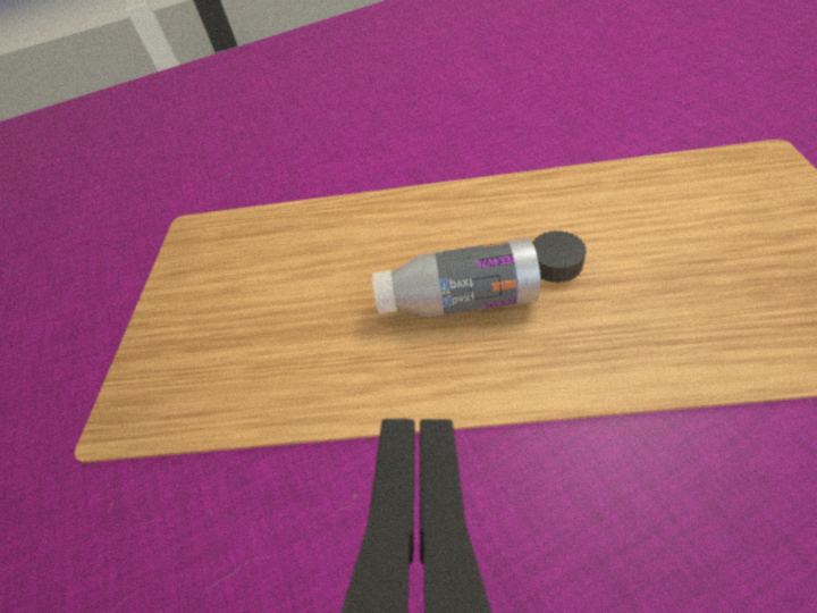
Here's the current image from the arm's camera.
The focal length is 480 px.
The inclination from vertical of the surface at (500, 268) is 58 deg.
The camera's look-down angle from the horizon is 50 deg.
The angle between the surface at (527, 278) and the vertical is 33 deg.
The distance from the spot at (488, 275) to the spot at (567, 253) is 3.0 in.
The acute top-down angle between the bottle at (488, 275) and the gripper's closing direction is 6 deg.
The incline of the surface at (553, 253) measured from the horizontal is 0 deg.
